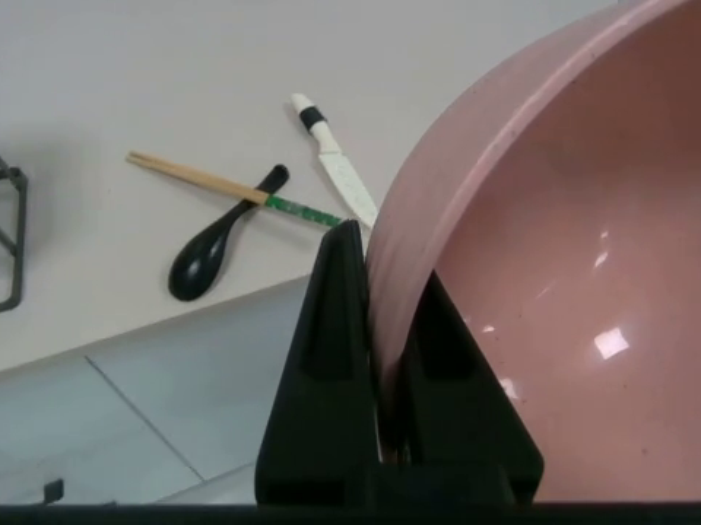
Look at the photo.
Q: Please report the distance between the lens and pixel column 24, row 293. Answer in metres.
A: About 0.382 metres from the camera.
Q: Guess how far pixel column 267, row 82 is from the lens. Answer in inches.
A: Pixel column 267, row 82 sits about 22.2 inches away.
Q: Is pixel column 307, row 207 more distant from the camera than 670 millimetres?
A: no
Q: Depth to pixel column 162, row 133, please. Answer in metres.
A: The camera is 0.501 metres from pixel column 162, row 133.
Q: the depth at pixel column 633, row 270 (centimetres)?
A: Maybe 15.7 centimetres.
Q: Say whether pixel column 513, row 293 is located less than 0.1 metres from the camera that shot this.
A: no
